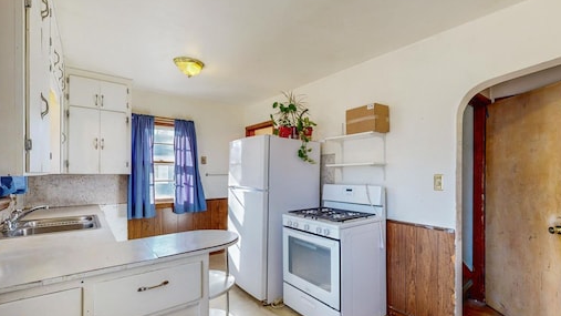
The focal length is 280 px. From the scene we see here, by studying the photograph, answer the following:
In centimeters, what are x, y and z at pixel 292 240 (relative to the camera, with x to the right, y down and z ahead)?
(13, 79, 265)

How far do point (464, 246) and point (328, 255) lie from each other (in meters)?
1.80

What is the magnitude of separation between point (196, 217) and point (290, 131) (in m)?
2.22

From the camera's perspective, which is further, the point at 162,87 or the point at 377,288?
the point at 162,87

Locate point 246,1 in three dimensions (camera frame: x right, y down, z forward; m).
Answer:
(-0.21, -1.03, 1.95)

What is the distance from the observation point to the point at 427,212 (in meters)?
2.23

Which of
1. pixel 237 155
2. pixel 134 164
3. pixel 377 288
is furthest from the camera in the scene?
pixel 134 164

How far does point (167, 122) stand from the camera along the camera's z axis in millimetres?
4310

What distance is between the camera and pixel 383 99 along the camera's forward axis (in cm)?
266

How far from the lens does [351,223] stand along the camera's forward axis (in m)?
2.22

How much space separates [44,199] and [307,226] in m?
3.14

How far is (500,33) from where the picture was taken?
1866mm

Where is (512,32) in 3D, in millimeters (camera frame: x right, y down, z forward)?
(1602, -859, 1805)

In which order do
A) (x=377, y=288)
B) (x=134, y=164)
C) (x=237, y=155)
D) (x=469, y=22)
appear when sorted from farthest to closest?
(x=134, y=164), (x=237, y=155), (x=377, y=288), (x=469, y=22)

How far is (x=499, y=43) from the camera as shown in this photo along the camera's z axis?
73.6 inches

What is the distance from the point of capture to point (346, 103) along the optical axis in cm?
306

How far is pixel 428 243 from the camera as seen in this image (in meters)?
2.19

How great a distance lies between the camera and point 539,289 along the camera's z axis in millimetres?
1991

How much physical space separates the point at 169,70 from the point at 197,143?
4.71ft

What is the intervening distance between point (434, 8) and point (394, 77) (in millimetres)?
738

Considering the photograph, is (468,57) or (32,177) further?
(32,177)

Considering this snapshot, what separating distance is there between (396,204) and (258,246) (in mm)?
1428

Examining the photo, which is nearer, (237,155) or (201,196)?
(237,155)
